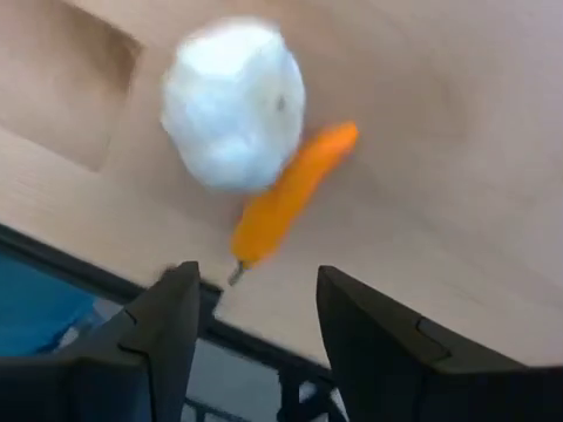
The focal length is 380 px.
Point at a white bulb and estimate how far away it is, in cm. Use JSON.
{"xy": [232, 109], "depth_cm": 7.9}
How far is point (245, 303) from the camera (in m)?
0.154
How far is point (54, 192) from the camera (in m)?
0.135
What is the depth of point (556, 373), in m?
0.039
